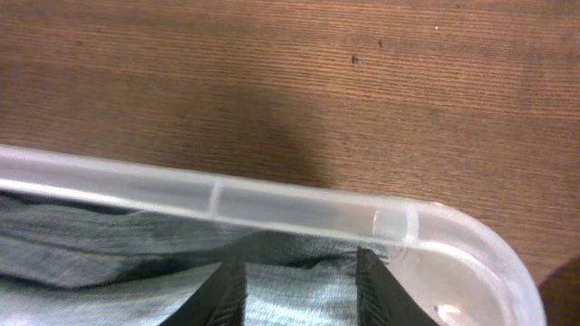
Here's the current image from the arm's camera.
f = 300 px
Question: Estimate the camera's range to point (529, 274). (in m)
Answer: Around 0.194 meters.

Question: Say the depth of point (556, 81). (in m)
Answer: Around 0.196 meters.

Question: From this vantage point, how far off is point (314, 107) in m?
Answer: Around 0.202 meters.

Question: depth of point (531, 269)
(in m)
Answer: Around 0.194 meters.

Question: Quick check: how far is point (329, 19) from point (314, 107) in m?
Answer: Around 0.062 meters.

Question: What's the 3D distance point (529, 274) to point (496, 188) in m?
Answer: Around 0.061 meters.

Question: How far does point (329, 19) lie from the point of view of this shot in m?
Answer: Around 0.203 meters.

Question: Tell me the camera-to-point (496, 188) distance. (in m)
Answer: Around 0.196 meters.

